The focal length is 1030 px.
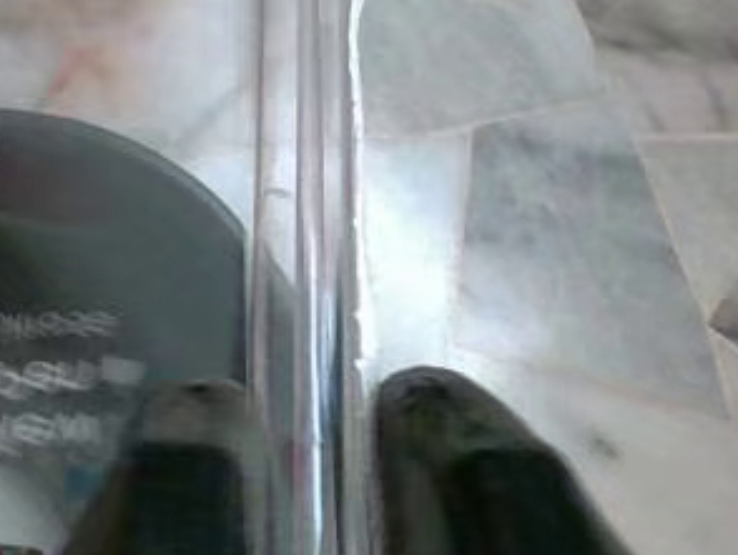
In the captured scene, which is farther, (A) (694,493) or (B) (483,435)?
(A) (694,493)

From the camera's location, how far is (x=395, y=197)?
0.826 metres

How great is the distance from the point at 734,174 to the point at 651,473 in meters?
0.277

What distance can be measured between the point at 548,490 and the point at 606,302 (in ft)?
2.608

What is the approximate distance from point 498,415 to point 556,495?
0.014 m

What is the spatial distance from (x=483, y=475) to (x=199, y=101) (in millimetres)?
780

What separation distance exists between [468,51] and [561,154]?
4.57 inches

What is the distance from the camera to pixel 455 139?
0.857 metres

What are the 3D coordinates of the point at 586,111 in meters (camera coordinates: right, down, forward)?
(0.180, -0.139, 0.900)

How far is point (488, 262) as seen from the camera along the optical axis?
830mm

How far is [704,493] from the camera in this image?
822mm

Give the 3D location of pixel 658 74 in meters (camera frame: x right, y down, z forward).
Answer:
(0.247, -0.175, 0.933)

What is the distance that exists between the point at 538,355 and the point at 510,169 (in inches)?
6.15

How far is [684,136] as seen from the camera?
3.016 feet

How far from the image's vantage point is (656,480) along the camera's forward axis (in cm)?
81.4

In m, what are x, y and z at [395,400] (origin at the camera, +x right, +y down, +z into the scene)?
(0.002, 0.011, 0.091)

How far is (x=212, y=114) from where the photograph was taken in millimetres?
823

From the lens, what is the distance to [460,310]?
810 mm

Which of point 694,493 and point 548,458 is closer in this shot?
point 548,458

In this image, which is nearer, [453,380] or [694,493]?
[453,380]

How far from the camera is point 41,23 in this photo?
823mm
